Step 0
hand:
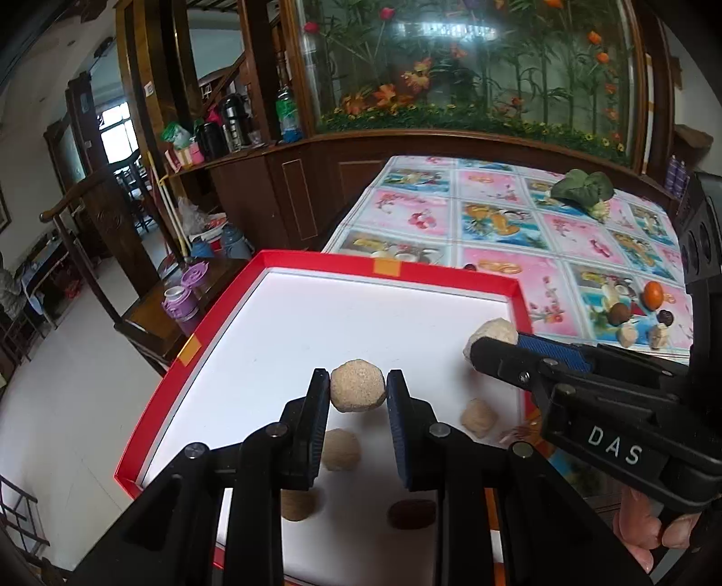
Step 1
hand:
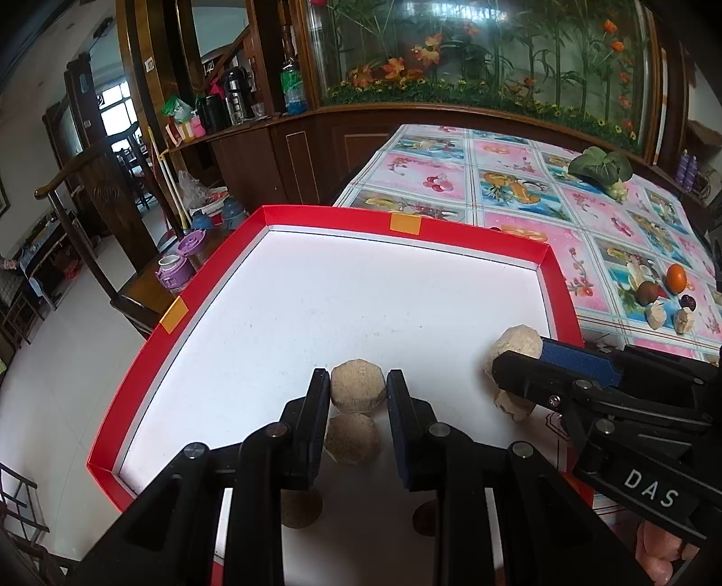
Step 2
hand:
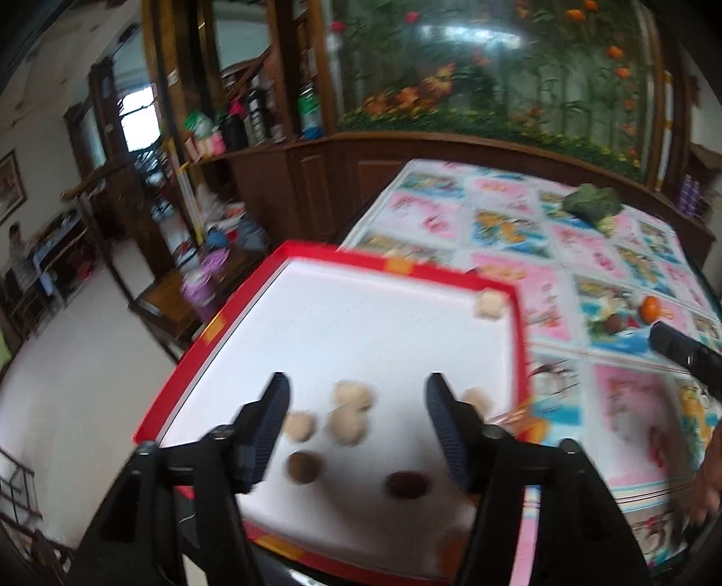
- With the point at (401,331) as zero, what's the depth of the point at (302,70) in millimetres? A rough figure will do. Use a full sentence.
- Compared with the point at (401,331), the point at (302,70) is farther from the lens by 883 millimeters.
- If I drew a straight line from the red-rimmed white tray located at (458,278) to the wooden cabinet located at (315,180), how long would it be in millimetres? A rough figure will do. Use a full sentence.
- The distance separating the red-rimmed white tray located at (458,278) and the wooden cabinet located at (315,180) is roughly 1358 millimeters.
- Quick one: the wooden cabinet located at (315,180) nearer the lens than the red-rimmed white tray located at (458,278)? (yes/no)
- no
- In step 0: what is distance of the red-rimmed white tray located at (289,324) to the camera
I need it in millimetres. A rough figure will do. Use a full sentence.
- Looking through the camera, the red-rimmed white tray located at (289,324) is about 240 millimeters away.
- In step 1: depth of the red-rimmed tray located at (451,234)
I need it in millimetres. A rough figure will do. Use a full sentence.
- The distance from the camera to the red-rimmed tray located at (451,234) is 213 millimeters.
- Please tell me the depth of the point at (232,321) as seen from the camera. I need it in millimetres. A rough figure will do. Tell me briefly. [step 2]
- The point at (232,321) is at a depth of 247 millimeters.
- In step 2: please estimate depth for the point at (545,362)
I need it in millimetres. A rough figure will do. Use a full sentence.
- In camera coordinates, the point at (545,362) has a depth of 211 millimeters.
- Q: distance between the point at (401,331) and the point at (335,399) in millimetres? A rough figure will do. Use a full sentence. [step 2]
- distance from the point at (401,331) to the point at (335,399) is roughly 92 millimeters
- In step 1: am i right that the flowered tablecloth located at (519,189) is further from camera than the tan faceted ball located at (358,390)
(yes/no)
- yes
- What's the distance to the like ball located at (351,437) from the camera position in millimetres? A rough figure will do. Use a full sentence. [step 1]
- The like ball located at (351,437) has a depth from the camera of 113 millimeters.
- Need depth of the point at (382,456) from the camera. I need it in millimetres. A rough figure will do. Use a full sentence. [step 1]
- By my estimate, the point at (382,456) is 122 millimeters from the camera.
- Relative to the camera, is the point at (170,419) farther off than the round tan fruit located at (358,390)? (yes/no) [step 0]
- yes
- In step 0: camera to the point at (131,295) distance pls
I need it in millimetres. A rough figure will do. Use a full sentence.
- Measured from the camera, the point at (131,295) is 1816 millimeters away.
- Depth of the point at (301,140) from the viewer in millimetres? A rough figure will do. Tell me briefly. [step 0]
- The scene depth at the point at (301,140) is 1229 millimeters.
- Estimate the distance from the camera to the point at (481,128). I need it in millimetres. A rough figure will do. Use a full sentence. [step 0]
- The point at (481,128) lies at roughly 1038 millimeters from the camera.
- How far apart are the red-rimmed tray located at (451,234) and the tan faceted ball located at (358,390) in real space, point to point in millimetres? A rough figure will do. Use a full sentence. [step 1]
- Measured in 3D, the distance from the red-rimmed tray located at (451,234) to the tan faceted ball located at (358,390) is 156 millimeters.
